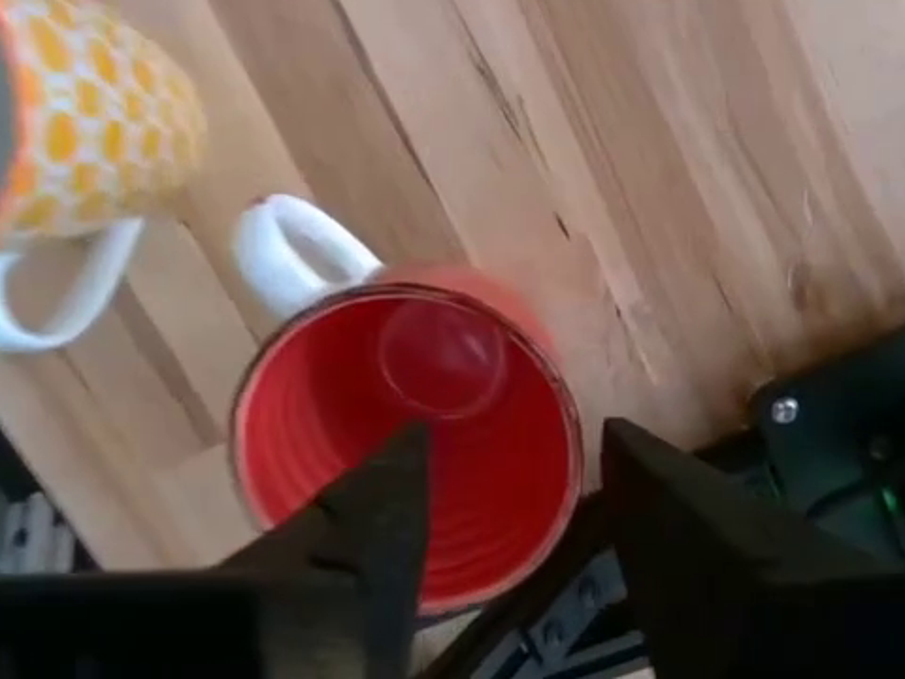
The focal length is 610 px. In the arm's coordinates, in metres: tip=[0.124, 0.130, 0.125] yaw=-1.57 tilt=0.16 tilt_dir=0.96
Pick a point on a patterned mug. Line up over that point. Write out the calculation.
Patterned mug: at (27, 114)
Where the gripper would land: (539, 297)
Error right in the image ≈ -0.112 m
Error up in the image ≈ 0.059 m
Image right, in the arm's axes = (cos(yaw), sin(yaw)) = (cos(-1.57), sin(-1.57)) = (0.001, -1.000)
Image up, in the arm's axes = (-sin(yaw), cos(yaw)) = (1.000, 0.001)
Move = error right × image right + error up × image up = -0.112 × (0.001, -1.000) + 0.059 × (1.000, 0.001) = (0.059, 0.112) m
Target = tip + move = (0.124, 0.130) + (0.059, 0.112) = (0.183, 0.242) m
Length of the move = √(0.059² + 0.112²) = 0.127 m
Lined up already (within 0.02 m)? 0.127 ≥ 0.02, so no
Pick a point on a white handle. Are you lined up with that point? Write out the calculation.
White handle: at (115, 244)
Where the gripper would land: (539, 297)
Error right in the image ≈ -0.156 m
Error up in the image ≈ 0.021 m
Image right, in the arm's axes = (cos(yaw), sin(yaw)) = (cos(-1.57), sin(-1.57)) = (0.001, -1.000)
Image up, in the arm's axes = (-sin(yaw), cos(yaw)) = (1.000, 0.001)
Move = error right × image right + error up × image up = -0.156 × (0.001, -1.000) + 0.021 × (1.000, 0.001) = (0.021, 0.156) m
Target = tip + move = (0.124, 0.130) + (0.021, 0.156) = (0.145, 0.286) m
Length of the move = √(0.021² + 0.156²) = 0.157 m
Lined up (within 0.02 m)? 0.157 ≥ 0.02, so no
